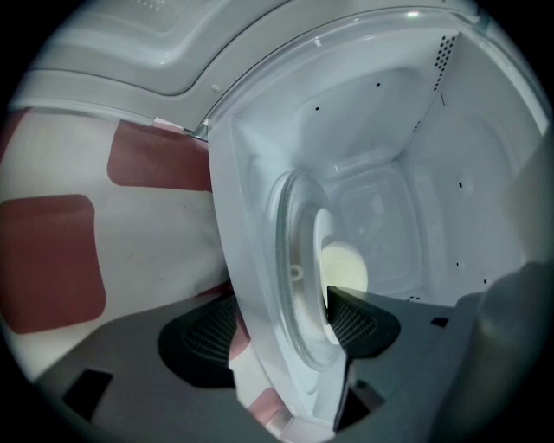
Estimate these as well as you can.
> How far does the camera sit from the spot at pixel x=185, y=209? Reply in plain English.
Somewhere near 0.085 meters.
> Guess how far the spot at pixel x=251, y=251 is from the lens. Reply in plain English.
Looks like 0.069 meters.
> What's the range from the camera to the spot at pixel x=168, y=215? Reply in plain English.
Roughly 0.074 meters from the viewpoint.
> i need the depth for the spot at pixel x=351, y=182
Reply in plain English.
I'd estimate 0.255 meters.
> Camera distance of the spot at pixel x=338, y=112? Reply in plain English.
It's roughly 0.101 meters from the lens.
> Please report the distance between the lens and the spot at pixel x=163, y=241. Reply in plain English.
Depth: 0.067 meters.
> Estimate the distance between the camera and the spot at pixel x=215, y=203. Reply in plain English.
Approximately 0.081 meters.
